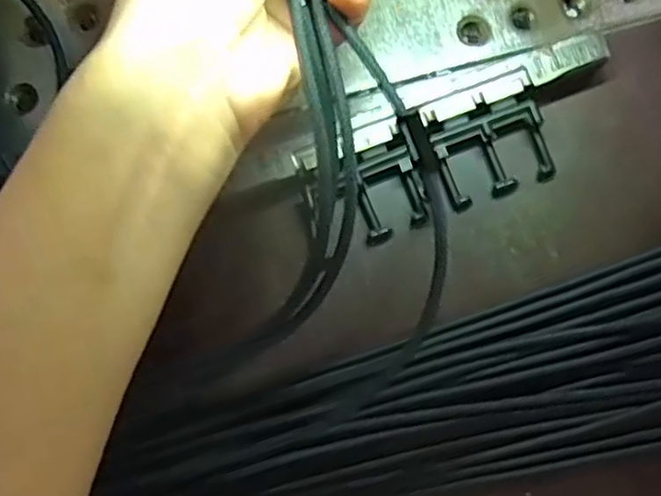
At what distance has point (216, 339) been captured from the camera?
0.966 feet

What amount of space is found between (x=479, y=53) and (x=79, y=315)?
0.21 m

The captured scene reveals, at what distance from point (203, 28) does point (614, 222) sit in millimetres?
202

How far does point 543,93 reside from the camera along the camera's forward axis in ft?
1.02

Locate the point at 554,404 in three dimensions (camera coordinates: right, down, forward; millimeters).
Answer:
(96, 67, 294)

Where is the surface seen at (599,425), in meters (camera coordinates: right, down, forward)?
(0.116, 0.076, 0.297)

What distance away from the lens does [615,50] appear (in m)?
0.30

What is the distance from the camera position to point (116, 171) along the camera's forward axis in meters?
0.19

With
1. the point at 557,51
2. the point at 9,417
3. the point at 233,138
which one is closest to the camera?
the point at 9,417

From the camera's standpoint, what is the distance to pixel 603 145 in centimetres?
30.4

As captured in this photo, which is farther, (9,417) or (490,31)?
(490,31)

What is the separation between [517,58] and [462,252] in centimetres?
8.7

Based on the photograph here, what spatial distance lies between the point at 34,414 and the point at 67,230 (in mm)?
50

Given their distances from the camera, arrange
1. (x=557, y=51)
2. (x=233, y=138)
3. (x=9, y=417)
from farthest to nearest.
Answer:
(x=557, y=51)
(x=233, y=138)
(x=9, y=417)

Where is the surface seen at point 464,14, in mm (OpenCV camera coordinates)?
(62, -108, 310)

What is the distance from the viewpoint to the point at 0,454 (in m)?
0.18

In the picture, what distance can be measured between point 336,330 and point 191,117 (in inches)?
5.38

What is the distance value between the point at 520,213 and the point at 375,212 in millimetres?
64

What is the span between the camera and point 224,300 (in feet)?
0.97

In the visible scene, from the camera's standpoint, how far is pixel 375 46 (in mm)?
307

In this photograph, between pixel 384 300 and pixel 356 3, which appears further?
pixel 384 300

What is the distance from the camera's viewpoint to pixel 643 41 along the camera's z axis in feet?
0.99
